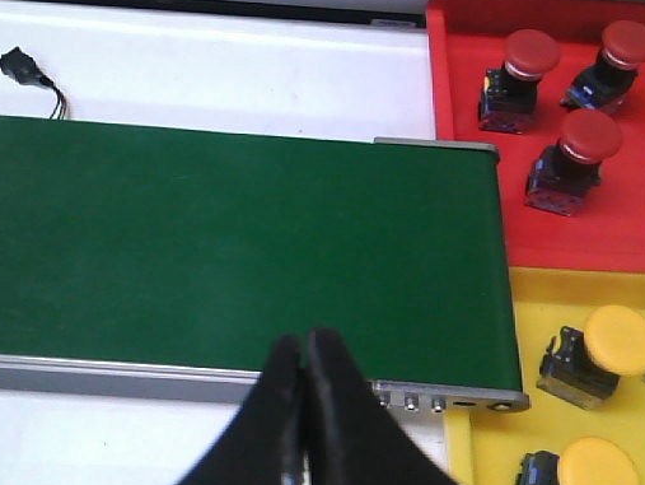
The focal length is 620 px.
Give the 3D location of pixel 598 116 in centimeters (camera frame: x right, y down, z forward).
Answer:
(17.4, -8.0, 39.5)

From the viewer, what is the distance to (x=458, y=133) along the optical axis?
18.75 inches

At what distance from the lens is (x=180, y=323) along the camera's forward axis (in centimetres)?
33.0

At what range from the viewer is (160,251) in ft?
1.144

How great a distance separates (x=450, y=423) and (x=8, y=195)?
28.3 centimetres

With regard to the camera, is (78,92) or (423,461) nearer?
(423,461)

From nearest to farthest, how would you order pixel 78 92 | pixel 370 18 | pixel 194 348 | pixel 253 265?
pixel 194 348, pixel 253 265, pixel 78 92, pixel 370 18

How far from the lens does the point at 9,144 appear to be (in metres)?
0.372

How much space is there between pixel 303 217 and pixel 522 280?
149mm

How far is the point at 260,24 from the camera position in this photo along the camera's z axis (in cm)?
52.2

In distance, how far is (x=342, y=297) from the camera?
34.1cm

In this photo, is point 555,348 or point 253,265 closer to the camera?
point 253,265

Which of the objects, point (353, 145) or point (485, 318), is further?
point (353, 145)

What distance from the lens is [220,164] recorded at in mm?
375

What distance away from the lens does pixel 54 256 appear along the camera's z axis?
0.343 metres

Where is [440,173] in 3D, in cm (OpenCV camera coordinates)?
(7.2, -4.2, 38.1)

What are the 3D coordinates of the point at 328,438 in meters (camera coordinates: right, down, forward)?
(0.001, 0.025, 0.080)

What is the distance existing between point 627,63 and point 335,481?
0.441m

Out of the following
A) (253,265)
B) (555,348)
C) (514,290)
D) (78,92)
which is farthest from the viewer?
(78,92)

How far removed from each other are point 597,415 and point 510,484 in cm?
7.0

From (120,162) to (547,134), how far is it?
31.7 centimetres

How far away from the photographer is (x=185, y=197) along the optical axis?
36.4cm
